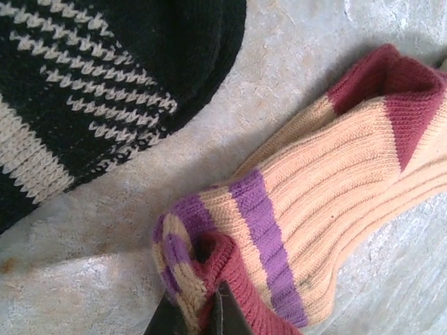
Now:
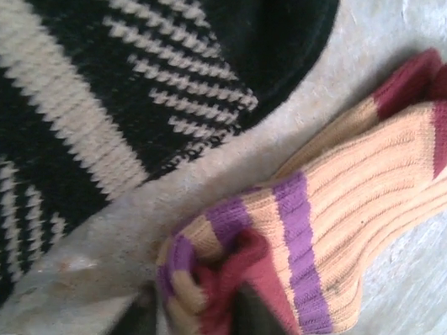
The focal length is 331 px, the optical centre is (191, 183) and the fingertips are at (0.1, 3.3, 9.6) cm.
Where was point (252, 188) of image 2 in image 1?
[210, 186]
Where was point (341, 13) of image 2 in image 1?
[276, 14]
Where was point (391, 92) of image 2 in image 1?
[345, 89]
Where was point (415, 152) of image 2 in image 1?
[377, 146]
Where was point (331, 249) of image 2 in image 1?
[302, 245]
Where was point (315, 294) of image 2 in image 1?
[289, 290]
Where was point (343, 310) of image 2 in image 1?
[317, 302]
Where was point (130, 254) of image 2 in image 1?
[77, 256]
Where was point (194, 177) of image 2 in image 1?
[135, 179]
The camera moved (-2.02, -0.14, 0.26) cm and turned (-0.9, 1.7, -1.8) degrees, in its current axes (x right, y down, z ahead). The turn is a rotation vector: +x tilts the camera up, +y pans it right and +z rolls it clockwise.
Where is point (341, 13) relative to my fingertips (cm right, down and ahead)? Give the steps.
In image 1: (276, 14)
Lens distortion: small
Without the rotation = (276, 14) rotated by (0.9, -1.7, 1.8) degrees = (272, 11)
Parallax in x = 272 - 341 = -69 px
Pixels from centre = 272 - 191 = 81 px
Depth = (focal length * move right - pixels from centre * move ahead) / parallax = (331 * (-2.02) - 81 * 0.26) / (-69) = (-668.62 - 21.06) / (-69) = -689.68 / (-69) = 10.0 cm
Right of the camera = (x - centre x) * depth / focal length = (341 - 191) * 10.0 / 331 = 4.5 cm
Down from the camera = (y - centre y) * depth / focal length = (13 - 183) * 10.0 / 331 = -5.1 cm
Offset = (right, down, depth) - fingertips = (4.5, -5.1, 10.0) - (0.1, 3.3, 9.6) = (4.4, -8.4, 0.4) cm
Between the fingers? no
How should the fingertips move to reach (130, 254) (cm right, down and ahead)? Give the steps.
In image 1: (77, 256)
Lens distortion: small
Without the rotation = (77, 256) rotated by (0.9, -1.7, 1.8) degrees = (64, 248)
Parallax in x = 64 - 130 = -66 px
Pixels from centre = 64 - 191 = -127 px
Depth = (focal length * move right - pixels from centre * move ahead) / parallax = (331 * (-2.02) - (-127) * 0.26) / (-66) = (-668.62 - (-33.02)) / (-66) = -635.6 / (-66) = 9.6 cm
Right of the camera = (x - centre x) * depth / focal length = (130 - 191) * 9.6 / 331 = -1.8 cm
Down from the camera = (y - centre y) * depth / focal length = (254 - 183) * 9.6 / 331 = 2.1 cm
Offset = (right, down, depth) - fingertips = (-1.8, 2.1, 9.6) - (0.1, 3.3, 9.6) = (-1.9, -1.2, 0.0) cm
Between the fingers? maybe
